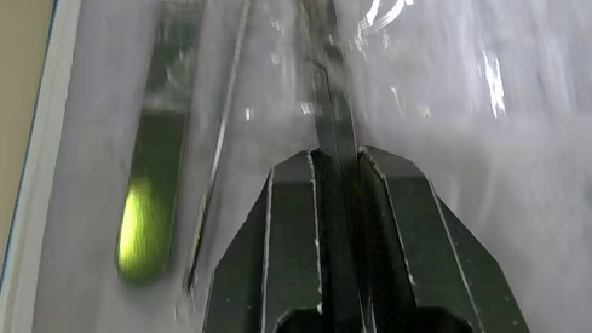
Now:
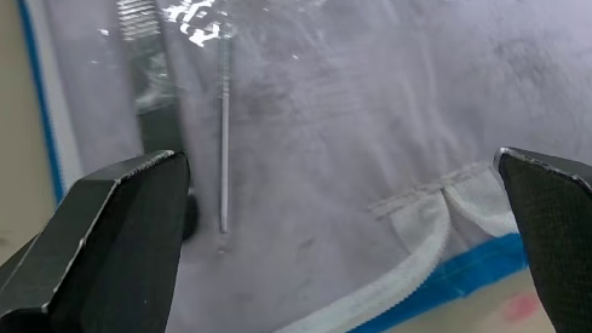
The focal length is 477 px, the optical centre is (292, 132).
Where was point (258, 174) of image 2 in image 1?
hidden
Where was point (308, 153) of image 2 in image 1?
hidden
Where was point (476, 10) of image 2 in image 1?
[581, 132]
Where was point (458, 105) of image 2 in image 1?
[503, 247]
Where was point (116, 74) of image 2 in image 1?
[134, 56]
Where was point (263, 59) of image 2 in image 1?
[300, 100]
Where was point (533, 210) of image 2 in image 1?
on the gripper
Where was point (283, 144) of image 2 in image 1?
hidden
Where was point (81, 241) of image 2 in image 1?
on the gripper
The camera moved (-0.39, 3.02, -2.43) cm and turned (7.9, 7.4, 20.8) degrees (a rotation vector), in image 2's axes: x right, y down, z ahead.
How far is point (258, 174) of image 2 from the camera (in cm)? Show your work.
Match in image 1: hidden, so can't triangulate
Depth by eye ≈ 12.0 cm
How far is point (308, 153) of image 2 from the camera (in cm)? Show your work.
Match in image 1: hidden, so can't triangulate
Depth by eye ≈ 12.3 cm
